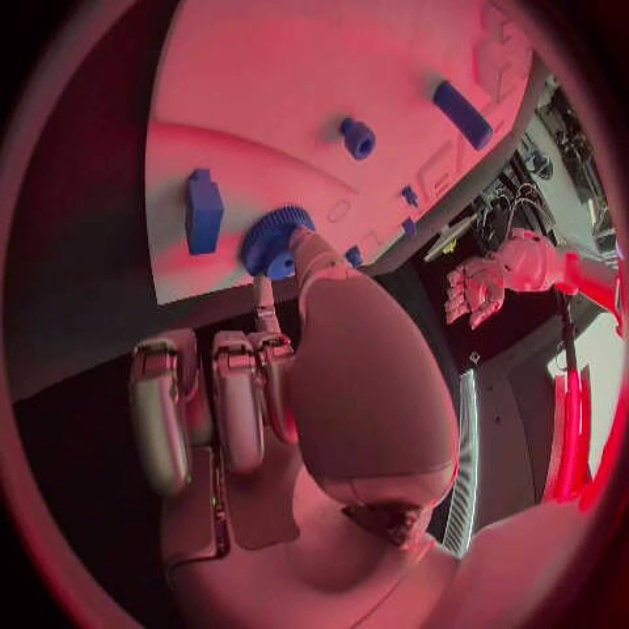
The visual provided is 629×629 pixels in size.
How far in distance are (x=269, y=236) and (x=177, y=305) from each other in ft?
0.32

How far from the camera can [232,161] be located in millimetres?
67

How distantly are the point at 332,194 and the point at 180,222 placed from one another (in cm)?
10.7

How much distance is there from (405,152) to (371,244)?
6.30 inches

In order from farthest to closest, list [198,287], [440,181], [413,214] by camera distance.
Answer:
[413,214]
[440,181]
[198,287]

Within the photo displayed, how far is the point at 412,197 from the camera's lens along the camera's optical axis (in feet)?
0.54

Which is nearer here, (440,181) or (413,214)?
(440,181)

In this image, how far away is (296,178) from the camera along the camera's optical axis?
0.10 meters

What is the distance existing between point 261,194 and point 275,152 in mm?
23

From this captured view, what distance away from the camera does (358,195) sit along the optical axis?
0.466 feet

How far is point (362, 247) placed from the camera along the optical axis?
25.8cm

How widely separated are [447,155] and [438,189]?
0.07 metres

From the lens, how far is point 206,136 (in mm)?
50

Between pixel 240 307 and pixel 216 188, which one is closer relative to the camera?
pixel 216 188

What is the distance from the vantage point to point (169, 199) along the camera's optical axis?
61 millimetres

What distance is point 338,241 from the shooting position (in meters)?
0.20

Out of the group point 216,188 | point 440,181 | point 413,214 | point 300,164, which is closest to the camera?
point 216,188

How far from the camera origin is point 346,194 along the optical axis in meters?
0.13

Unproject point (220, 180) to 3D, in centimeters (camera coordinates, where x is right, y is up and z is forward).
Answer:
(-4.4, 5.3, 7.1)

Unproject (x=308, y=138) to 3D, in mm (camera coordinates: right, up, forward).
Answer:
(-1, 64, 65)

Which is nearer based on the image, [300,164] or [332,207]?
[300,164]

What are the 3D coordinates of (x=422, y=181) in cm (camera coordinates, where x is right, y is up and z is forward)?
(13.3, 12.6, 15.9)
